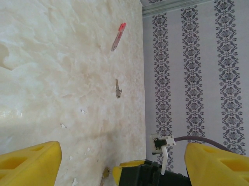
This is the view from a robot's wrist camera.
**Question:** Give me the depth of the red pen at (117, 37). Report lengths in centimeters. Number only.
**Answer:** 42.9

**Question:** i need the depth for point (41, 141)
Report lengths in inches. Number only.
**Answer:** 7.6

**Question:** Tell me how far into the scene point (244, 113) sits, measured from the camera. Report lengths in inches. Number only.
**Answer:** 23.1

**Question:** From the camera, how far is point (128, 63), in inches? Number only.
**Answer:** 20.2

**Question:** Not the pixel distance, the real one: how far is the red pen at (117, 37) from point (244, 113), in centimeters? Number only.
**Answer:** 56.4

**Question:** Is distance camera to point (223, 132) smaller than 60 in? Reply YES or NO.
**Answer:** YES

